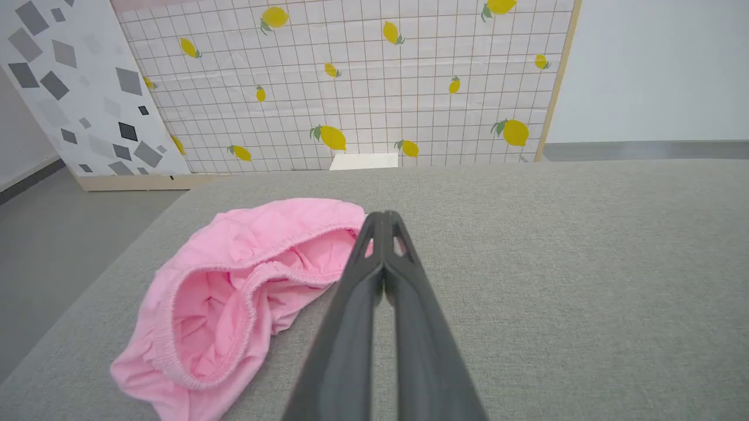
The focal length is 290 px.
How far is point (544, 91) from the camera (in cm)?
81.4
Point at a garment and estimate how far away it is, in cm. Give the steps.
Location: (261, 261)
Opposite edges: (181, 247), (279, 331)
Apparent size = sqrt((279 - 181)^2 + (331 - 247)^2) = 129 px
Actual size ≈ 10.2 cm
Distance from the camera = focal length * actual size / apparent size = 290 * 10.2 / 129 = 22.9 cm
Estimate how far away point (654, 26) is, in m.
0.83
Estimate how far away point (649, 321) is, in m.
0.22
